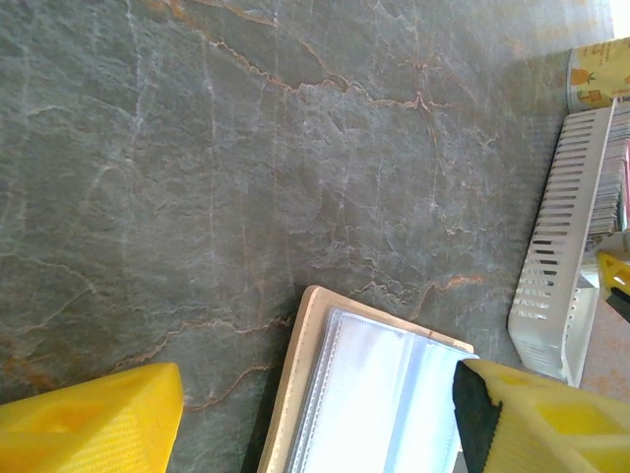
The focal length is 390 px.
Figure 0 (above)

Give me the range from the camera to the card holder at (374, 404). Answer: 0.154m.
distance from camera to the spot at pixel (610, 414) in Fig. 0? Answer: 0.064m.
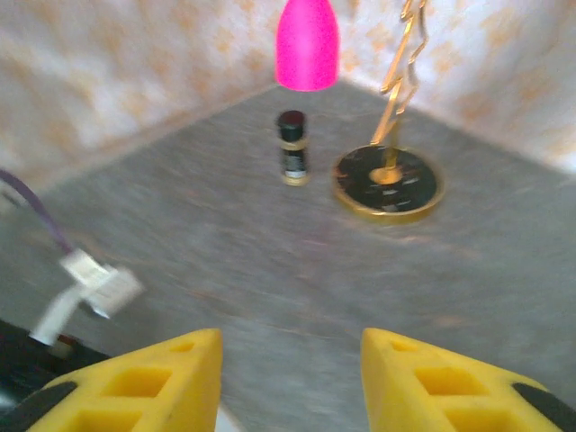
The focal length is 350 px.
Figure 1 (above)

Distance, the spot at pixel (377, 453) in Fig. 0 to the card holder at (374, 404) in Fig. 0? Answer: 0.024m.
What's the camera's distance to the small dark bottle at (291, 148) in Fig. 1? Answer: 0.476m.
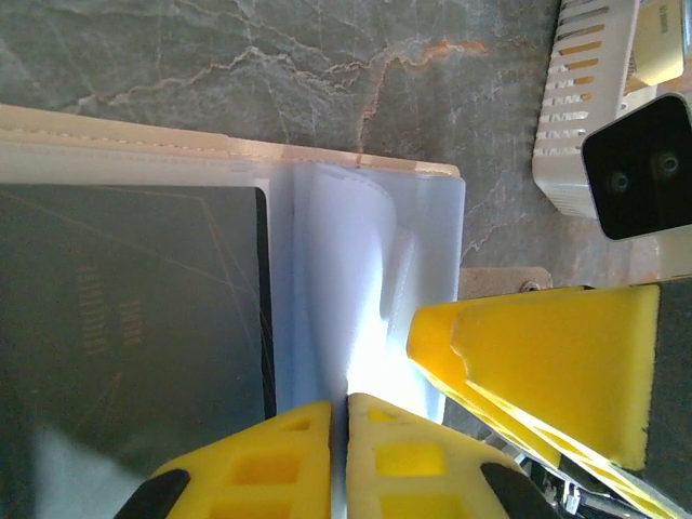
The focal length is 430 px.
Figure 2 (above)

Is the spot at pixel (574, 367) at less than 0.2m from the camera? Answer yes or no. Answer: Yes.
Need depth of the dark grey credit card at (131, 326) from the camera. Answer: 0.082m.
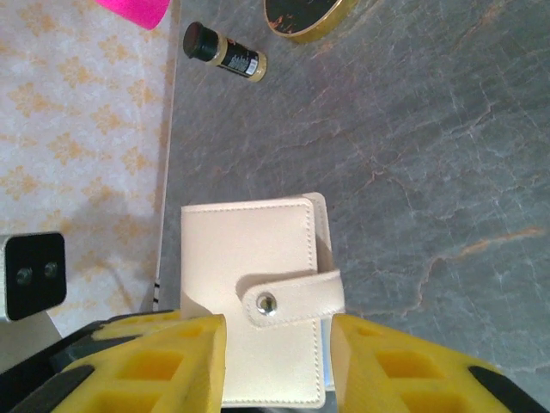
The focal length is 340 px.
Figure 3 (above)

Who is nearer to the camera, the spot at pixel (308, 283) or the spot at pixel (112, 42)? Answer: The spot at pixel (308, 283).
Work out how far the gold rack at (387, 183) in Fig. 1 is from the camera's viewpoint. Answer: 0.487m.
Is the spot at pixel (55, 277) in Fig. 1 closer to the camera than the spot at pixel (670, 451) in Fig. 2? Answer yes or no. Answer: No.
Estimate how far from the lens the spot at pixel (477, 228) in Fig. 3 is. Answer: 0.251m.
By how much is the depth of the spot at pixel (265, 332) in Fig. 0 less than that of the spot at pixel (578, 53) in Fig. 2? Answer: 0.104m.
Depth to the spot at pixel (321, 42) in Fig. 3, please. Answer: 0.382m.
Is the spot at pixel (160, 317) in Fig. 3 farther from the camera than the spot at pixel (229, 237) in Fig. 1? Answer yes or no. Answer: No.
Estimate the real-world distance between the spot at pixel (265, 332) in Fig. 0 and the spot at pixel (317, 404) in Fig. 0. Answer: 0.030m.
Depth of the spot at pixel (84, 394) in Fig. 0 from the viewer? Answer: 0.075m.
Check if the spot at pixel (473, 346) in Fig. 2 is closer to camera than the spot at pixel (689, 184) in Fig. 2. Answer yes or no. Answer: Yes.
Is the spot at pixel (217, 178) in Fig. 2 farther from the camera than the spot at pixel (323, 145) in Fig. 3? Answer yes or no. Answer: No.
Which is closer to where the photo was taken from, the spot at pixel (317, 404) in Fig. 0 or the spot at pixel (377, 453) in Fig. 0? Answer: The spot at pixel (317, 404) in Fig. 0.
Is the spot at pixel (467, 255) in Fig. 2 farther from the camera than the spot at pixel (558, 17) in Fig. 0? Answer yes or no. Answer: No.
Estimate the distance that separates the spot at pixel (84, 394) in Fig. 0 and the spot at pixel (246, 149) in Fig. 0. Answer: 0.073m.
